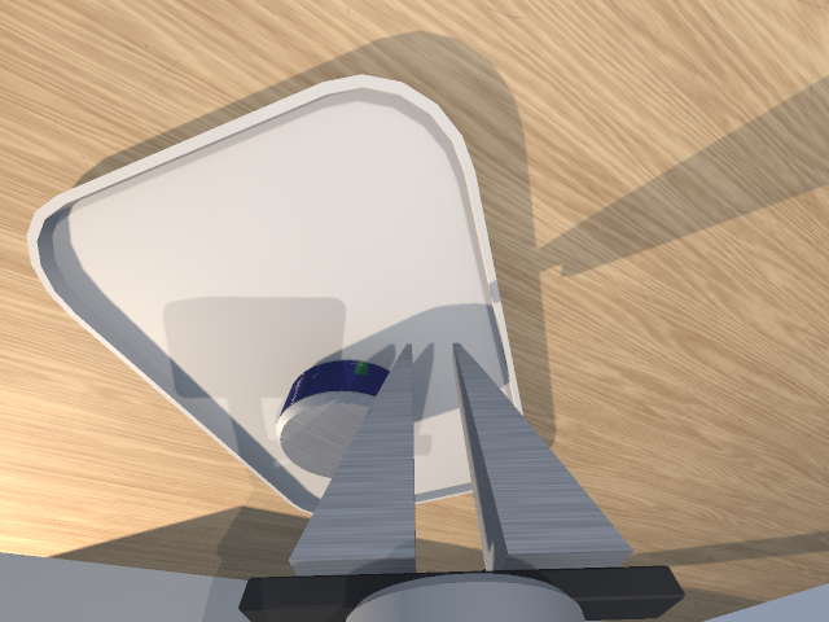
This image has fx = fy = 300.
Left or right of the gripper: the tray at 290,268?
Left.
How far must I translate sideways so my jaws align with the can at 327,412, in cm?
5.9 centimeters left.
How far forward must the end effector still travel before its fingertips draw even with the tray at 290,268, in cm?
Approx. 2.2 centimeters.
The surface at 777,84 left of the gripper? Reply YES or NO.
NO.
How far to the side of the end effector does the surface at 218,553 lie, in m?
0.237 meters left.
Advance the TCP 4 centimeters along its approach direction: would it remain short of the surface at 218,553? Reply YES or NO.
NO.
